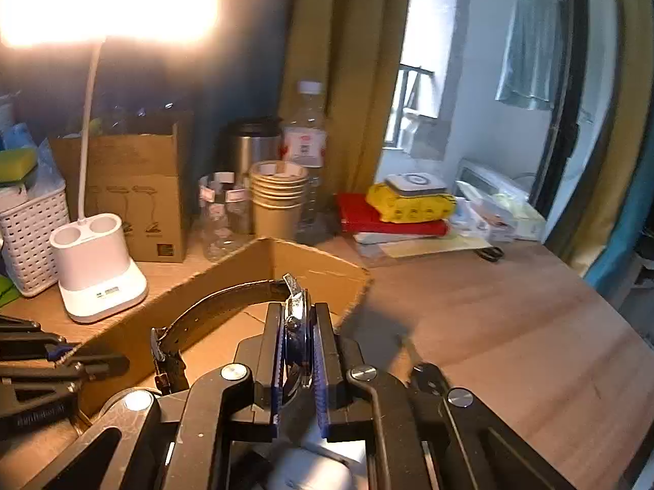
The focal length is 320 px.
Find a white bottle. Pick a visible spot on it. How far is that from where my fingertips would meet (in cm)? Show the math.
Where the fingertips would meet: at (298, 315), depth ~ 12.9 cm
White bottle: at (305, 135), depth ~ 42.1 cm
Ahead = object depth - fingertip depth = 42.1 - 12.9 = 29.2 cm
Right of the fingertips ~ 1.1 cm
Down from the fingertips ~ -16.5 cm
Distance = sqrt(ahead**2 + right**2 + down**2) = sqrt(29.2**2 + 1.1**2 + (-16.5)**2) = 33.6 cm
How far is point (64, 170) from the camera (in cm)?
29.4
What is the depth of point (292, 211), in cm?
38.6
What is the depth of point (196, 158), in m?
0.434
